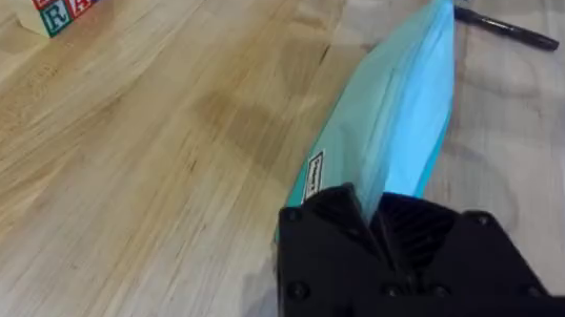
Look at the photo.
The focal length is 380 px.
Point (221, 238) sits 0.258 meters from the camera.
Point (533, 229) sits 0.295 meters from the camera.
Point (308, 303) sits 0.100 meters from the camera.
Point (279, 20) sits 0.394 meters from the camera.
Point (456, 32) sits 0.421 meters from the camera.
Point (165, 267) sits 0.242 meters from the camera.
